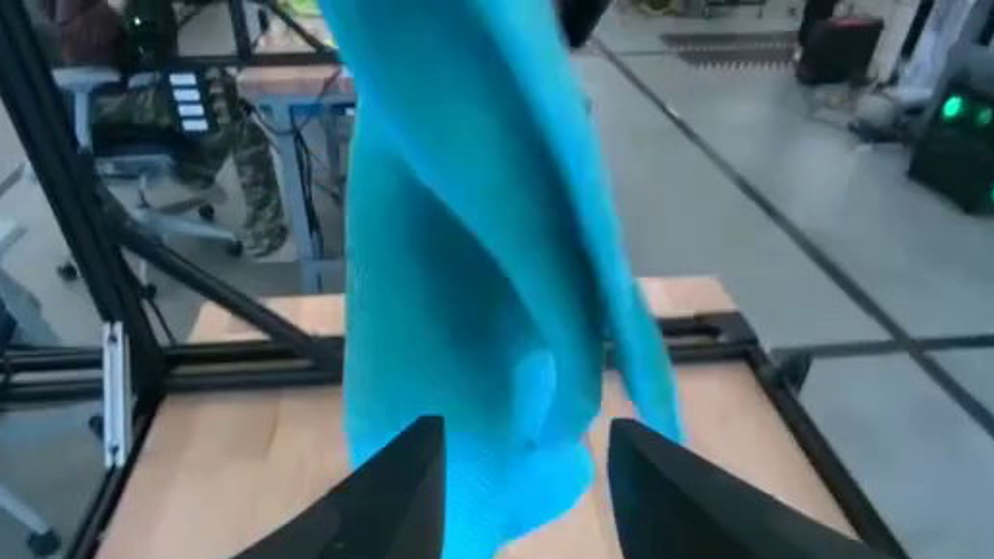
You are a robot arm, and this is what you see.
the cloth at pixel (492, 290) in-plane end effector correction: 0.3 inches to the left, then 0.7 inches up
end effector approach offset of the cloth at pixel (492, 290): 1.7 inches
